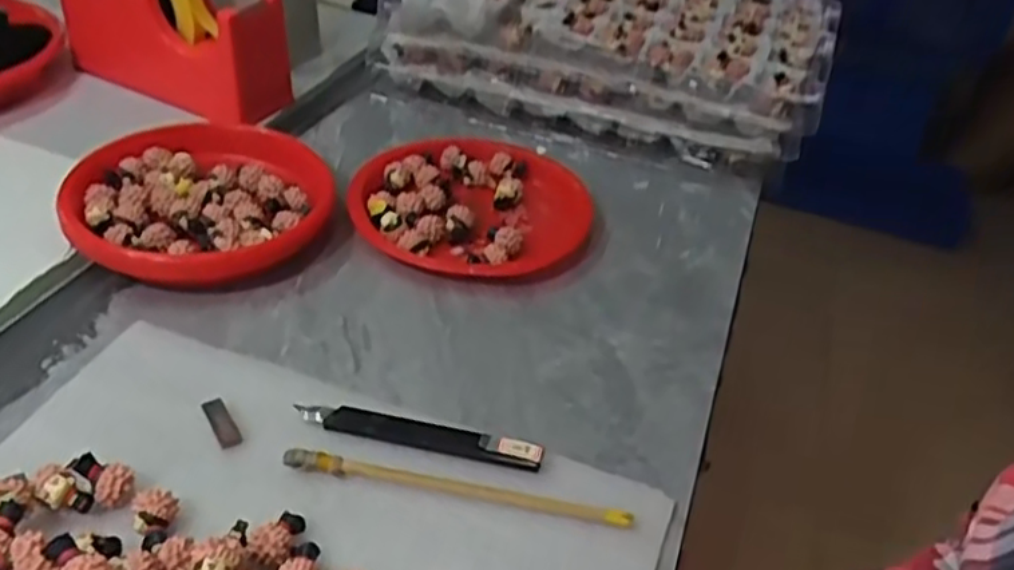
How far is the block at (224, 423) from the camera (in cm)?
44.3
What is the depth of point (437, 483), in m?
0.41
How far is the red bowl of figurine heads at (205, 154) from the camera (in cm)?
59.2
